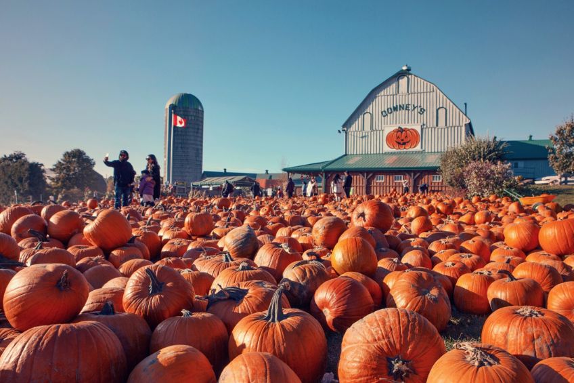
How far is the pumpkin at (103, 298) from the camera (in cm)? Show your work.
Edge pixels: (81, 311), (123, 310)
True size ≈ 30.6 cm
Apparent size = √((123 - 81)² + (311 - 310)²) = 42 px
Focal length ≈ 370 px
Depth = focal length · true size / apparent size = 370 · 30.6 / 42 = 269.6 cm
